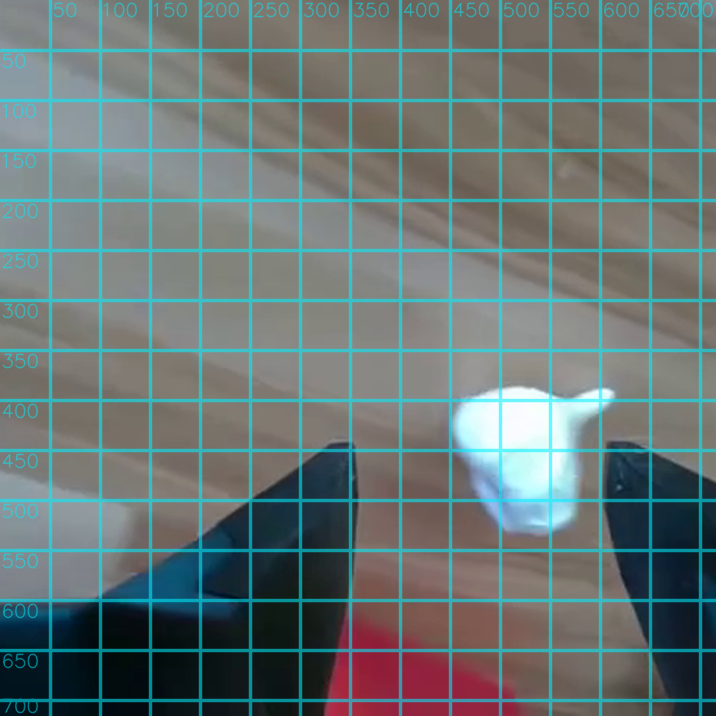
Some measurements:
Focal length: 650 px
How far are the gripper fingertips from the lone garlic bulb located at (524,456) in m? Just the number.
0.048
